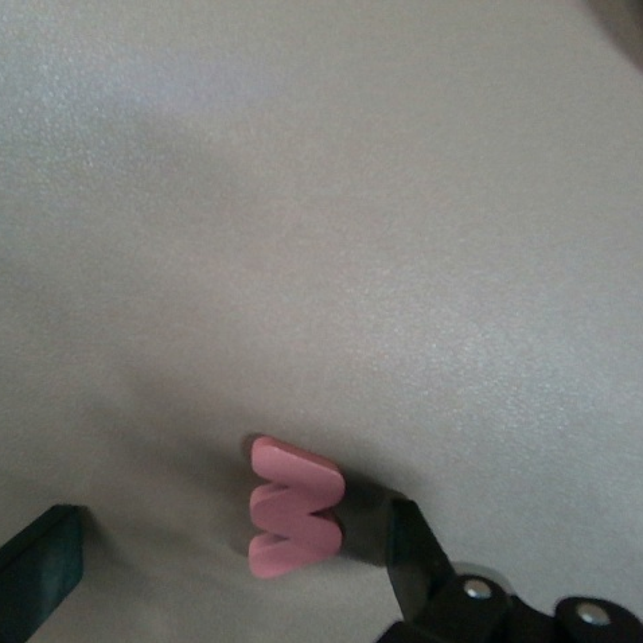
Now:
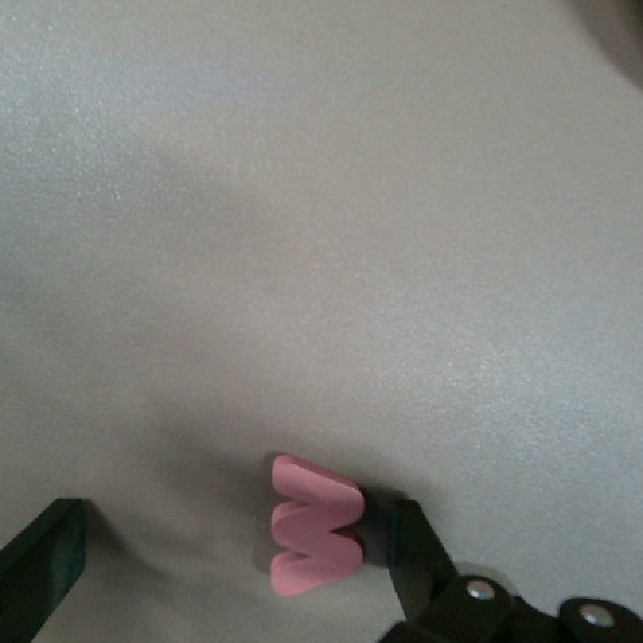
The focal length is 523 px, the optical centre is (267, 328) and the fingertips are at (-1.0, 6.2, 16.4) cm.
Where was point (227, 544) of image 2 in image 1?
[203, 526]
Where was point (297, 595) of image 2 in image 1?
[275, 577]
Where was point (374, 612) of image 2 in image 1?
[352, 592]
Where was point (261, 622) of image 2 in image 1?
[239, 603]
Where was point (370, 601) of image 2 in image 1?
[348, 582]
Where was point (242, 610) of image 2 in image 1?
[220, 593]
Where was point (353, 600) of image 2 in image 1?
[330, 580]
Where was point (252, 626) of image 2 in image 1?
[229, 608]
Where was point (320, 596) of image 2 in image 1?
[298, 578]
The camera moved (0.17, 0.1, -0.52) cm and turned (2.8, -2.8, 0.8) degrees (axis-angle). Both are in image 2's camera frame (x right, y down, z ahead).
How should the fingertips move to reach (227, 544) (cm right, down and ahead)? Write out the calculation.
In image 1: (203, 526)
Lens distortion: small
Without the rotation = (203, 526) rotated by (-2.8, 2.8, -0.8) degrees = (231, 556)
Disparity in y = 556 − 544 = 12 px
Pixels from centre = 556 − 328 = 228 px
Depth = (focal length × move down − pixels from centre × move ahead) ÷ disparity = (523 × 0.1 − 228 × (-0.52)) ÷ 12 = (52.3 − (-118.56)) ÷ 12 = 170.86 ÷ 12 = 14.2 cm
Right of the camera = (x − centre x) × depth ÷ focal length = (227 − 267) × 14.2 ÷ 523 = -1.1 cm
Down from the camera = (y − centre y) × depth ÷ focal length = (544 − 328) × 14.2 ÷ 523 = 5.9 cm
From the fingertips = (right, down, depth) − fingertips = (-1.1, 5.9, 14.2) − (-1.0, 6.2, 16.4) = (-0.1, -0.3, -2.2) cm
Would the fingertips close on that exact spot? yes
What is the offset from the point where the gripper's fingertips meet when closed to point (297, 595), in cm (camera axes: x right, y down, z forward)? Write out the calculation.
In image 1: (275, 577)
Lens distortion: small
Without the rotation = (275, 577) rotated by (-2.8, 2.8, -0.8) degrees = (305, 609)
Disparity in y = 609 − 595 = 14 px
Pixels from centre = 609 − 328 = 281 px
Depth = (focal length × move down − pixels from centre × move ahead) ÷ disparity = (523 × 0.1 − 281 × (-0.52)) ÷ 14 = (52.3 − (-146.12)) ÷ 14 = 198.42 ÷ 14 = 14.2 cm
Right of the camera = (x − centre x) × depth ÷ focal length = (297 − 267) × 14.2 ÷ 523 = 0.8 cm
Down from the camera = (y − centre y) × depth ÷ focal length = (595 − 328) × 14.2 ÷ 523 = 7.2 cm
From the fingertips = (right, down, depth) − fingertips = (0.8, 7.2, 14.2) − (-1.0, 6.2, 16.4) = (1.8, 1.0, -2.2) cm
Would the fingertips close on that exact spot? yes
